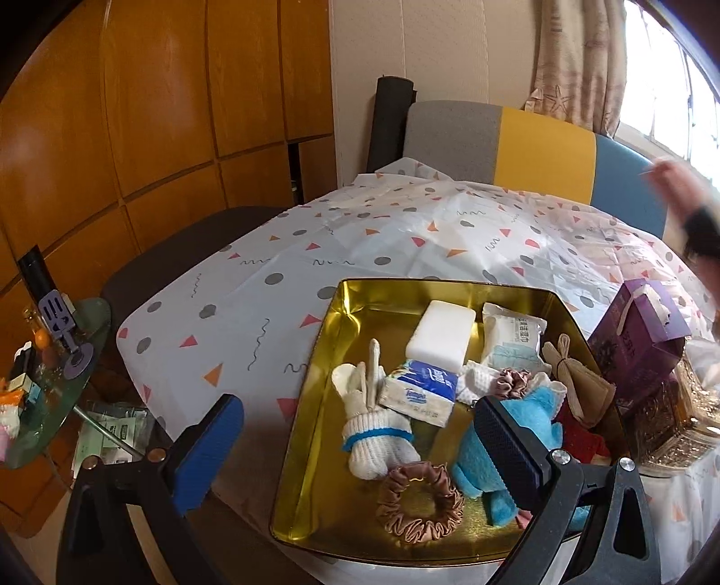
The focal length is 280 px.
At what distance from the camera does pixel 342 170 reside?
1436 mm

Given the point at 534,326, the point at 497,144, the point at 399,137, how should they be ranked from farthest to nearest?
1. the point at 399,137
2. the point at 497,144
3. the point at 534,326

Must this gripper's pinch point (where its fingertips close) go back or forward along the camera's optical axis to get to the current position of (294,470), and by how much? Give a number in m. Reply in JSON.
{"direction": "forward", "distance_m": 0.039}

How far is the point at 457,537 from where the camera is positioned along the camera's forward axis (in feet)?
0.480

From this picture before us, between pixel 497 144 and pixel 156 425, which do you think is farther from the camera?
pixel 497 144

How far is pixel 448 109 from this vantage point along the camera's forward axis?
31.96 inches

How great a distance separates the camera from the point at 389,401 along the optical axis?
193 millimetres

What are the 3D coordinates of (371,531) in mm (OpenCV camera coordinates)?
(11, 161, 158)

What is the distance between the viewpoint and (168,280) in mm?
468

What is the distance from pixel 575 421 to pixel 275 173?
1.270 meters

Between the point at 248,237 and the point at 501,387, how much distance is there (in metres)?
0.582

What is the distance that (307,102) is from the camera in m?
1.036

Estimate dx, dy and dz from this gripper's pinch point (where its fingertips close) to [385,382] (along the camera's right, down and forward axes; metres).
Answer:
(0.020, 0.014, 0.063)

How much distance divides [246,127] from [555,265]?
110.9 centimetres

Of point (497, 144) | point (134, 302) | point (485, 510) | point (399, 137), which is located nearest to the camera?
point (485, 510)

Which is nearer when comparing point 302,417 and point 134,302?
point 302,417

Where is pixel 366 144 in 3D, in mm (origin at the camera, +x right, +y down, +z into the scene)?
(50, -904, 1273)

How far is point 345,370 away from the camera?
0.270m

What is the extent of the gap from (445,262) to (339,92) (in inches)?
52.58

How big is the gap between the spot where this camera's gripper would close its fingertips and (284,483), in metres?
0.088

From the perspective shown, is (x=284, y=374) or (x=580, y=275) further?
(x=580, y=275)

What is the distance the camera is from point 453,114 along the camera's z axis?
80.7cm

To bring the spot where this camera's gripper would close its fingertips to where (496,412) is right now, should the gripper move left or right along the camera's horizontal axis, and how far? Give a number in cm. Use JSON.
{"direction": "right", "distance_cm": 5.2}

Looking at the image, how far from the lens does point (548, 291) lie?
0.950ft

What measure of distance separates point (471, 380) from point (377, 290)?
156mm

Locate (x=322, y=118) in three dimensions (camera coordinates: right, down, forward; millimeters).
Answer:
(-184, -1027, 1173)

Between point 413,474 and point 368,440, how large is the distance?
0.041 metres
